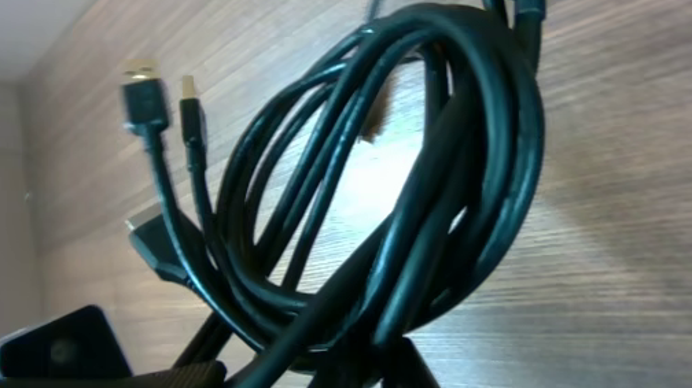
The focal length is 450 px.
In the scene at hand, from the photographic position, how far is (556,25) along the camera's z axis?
0.221 metres

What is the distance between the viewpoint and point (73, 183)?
2.045ft

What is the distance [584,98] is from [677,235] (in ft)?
0.254

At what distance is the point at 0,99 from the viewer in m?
0.725

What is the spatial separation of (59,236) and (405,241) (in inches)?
28.03

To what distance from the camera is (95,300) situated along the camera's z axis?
59.3cm

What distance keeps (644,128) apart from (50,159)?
0.742 m

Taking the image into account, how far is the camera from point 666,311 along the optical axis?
195mm

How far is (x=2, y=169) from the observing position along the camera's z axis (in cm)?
71.3

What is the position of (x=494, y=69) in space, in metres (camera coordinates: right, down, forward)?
(0.032, -0.027, 0.093)

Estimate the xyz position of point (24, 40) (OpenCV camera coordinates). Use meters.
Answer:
(-0.428, -0.205, 0.620)

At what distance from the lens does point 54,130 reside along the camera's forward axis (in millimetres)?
658

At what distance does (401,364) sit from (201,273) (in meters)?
0.077

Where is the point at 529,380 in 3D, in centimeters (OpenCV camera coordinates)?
(10.1, 10.3, 23.7)

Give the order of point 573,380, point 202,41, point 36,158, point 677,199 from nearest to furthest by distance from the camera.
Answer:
point 677,199, point 573,380, point 202,41, point 36,158

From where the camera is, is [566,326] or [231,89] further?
[231,89]

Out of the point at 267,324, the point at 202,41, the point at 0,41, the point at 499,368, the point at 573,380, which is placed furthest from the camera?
the point at 0,41

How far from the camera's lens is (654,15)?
0.193 meters

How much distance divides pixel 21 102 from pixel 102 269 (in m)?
0.360

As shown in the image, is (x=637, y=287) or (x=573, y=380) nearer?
(x=637, y=287)

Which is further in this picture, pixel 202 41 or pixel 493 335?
pixel 202 41

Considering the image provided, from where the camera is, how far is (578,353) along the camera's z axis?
0.220 meters

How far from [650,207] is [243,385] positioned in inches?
7.74
